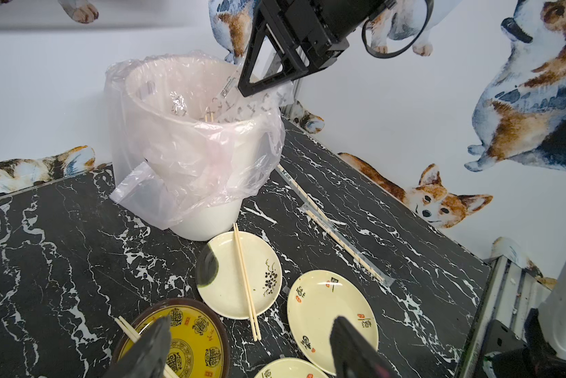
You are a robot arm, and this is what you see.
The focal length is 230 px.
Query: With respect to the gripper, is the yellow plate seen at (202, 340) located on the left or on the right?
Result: left
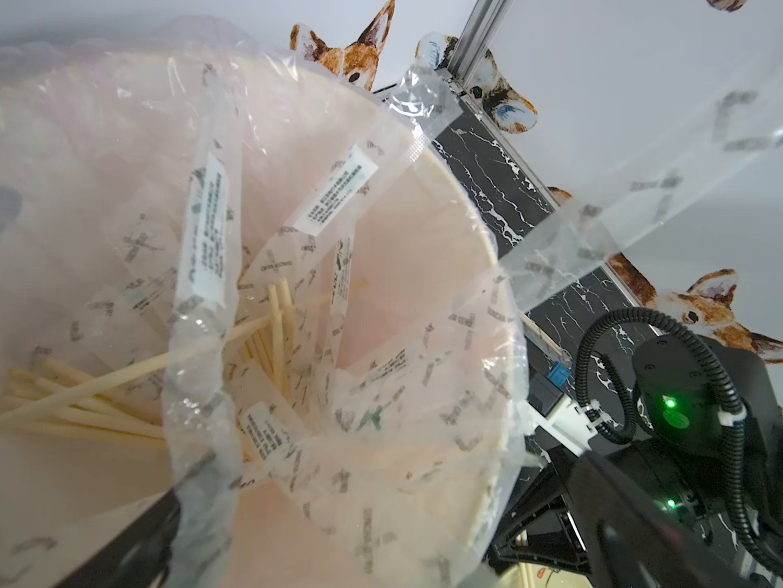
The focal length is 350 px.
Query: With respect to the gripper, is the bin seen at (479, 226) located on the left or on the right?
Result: right
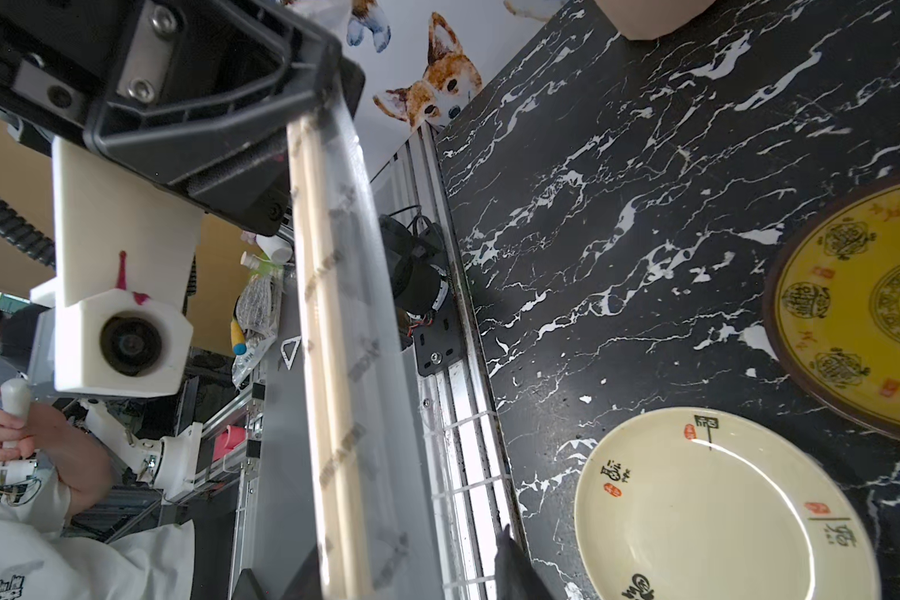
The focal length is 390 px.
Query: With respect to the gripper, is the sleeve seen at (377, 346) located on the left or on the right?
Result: left
